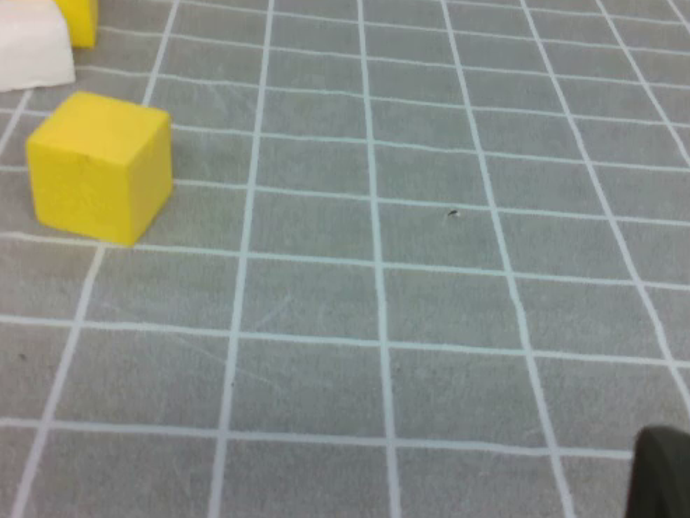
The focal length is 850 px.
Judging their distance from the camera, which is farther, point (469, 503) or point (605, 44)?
point (605, 44)

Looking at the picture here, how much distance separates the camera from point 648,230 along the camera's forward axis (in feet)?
1.127

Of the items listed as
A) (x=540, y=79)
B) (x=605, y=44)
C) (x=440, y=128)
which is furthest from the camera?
(x=605, y=44)

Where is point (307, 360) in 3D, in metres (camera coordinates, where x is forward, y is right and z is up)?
(0.268, -0.012, -0.032)

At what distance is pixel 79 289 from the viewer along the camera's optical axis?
281 millimetres

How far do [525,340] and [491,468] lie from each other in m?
0.056

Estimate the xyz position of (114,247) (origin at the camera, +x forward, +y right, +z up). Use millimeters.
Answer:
(298, -80, 4)

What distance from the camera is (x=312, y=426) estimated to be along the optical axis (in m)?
0.249

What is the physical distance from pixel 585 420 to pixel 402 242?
0.095 metres

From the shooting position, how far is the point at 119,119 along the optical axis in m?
0.295

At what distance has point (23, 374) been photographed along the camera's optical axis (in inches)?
9.90

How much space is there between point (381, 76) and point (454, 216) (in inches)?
4.34

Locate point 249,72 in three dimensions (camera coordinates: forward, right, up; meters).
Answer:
(0.403, -0.045, 0.088)

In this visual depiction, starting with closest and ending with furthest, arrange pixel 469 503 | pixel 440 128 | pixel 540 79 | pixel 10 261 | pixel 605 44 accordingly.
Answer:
pixel 469 503
pixel 10 261
pixel 440 128
pixel 540 79
pixel 605 44

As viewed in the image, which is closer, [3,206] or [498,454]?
[498,454]

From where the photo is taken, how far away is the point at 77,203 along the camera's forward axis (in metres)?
0.291

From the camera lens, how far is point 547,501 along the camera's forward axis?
240 mm

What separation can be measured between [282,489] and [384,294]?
87 millimetres

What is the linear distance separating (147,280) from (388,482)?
10.8 cm

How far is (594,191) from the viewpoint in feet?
1.182

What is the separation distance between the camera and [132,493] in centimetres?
22.7

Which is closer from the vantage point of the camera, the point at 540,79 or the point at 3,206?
the point at 3,206

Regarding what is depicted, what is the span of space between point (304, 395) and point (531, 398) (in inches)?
2.83
